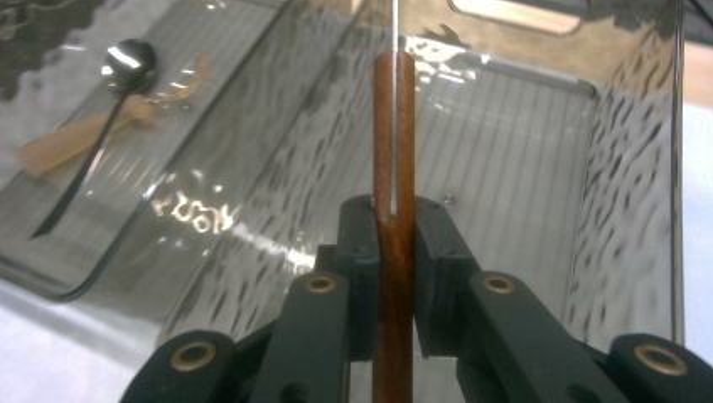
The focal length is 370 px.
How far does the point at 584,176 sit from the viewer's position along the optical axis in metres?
0.223

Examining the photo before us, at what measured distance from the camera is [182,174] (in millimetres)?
152

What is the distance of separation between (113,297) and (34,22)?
189mm

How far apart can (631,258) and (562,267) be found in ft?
0.165

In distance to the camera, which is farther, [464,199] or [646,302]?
[464,199]

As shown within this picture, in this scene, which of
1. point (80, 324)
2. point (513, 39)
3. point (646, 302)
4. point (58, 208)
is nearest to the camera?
point (646, 302)

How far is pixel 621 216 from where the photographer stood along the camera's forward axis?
168 mm

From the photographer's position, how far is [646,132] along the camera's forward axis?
17.1 cm

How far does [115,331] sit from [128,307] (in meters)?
0.061

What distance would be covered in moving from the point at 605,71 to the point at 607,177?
0.095 meters

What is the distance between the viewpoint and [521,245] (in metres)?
0.205

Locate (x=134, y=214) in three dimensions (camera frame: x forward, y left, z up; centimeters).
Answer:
(13.5, 8.3, -0.5)

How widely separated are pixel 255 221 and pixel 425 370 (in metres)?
0.121

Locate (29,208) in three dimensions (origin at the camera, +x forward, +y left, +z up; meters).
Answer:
(0.220, 0.198, -0.004)

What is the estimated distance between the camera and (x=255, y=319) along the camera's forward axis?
0.623 feet

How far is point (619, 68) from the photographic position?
230 mm

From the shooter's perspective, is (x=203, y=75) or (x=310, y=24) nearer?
(x=310, y=24)

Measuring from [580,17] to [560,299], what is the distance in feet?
0.565

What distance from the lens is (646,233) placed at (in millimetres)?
145

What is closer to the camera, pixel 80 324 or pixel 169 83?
pixel 80 324

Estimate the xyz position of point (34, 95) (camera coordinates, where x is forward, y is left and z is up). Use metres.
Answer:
(0.226, 0.201, 0.066)

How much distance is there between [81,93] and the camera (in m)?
0.253

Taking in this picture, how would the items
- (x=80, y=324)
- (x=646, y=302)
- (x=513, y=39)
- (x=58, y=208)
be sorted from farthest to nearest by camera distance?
1. (x=513, y=39)
2. (x=58, y=208)
3. (x=80, y=324)
4. (x=646, y=302)
